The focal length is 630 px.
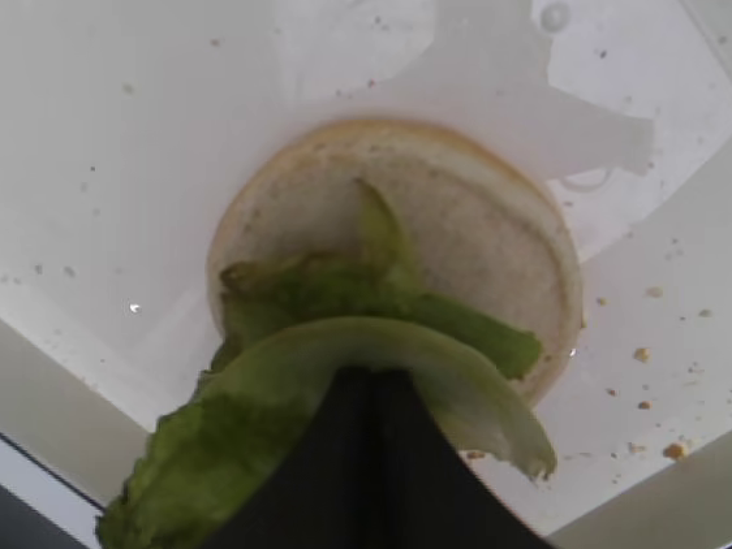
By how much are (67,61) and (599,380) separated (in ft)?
0.533

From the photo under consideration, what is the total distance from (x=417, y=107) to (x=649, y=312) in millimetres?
81

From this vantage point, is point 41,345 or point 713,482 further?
point 41,345

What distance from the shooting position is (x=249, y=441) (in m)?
0.114

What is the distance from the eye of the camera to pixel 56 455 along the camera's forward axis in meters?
0.191

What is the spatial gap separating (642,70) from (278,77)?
84 millimetres

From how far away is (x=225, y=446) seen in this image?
0.113 meters

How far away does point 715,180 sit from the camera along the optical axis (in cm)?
14.8

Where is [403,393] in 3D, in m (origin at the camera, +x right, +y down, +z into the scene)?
(0.006, 0.020, 0.106)

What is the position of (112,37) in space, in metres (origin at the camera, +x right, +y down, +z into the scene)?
(-0.061, -0.058, 0.154)

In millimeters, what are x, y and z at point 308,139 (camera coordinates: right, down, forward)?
(-13, -31, 147)

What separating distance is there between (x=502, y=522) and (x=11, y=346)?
0.575 ft

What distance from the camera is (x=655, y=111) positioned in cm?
14.3

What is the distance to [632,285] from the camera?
0.163 metres

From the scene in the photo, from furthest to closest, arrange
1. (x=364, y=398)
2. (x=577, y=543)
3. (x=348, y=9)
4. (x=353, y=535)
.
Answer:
(x=577, y=543) > (x=348, y=9) > (x=364, y=398) > (x=353, y=535)

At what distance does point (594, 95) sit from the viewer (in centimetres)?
14.3

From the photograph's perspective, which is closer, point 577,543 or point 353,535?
point 353,535

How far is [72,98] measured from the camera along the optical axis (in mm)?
162

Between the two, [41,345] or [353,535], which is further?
[41,345]

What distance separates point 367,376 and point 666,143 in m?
0.090

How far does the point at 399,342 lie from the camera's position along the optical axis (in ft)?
0.378

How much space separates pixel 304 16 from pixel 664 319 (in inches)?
4.66

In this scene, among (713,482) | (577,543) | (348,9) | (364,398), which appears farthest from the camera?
(577,543)
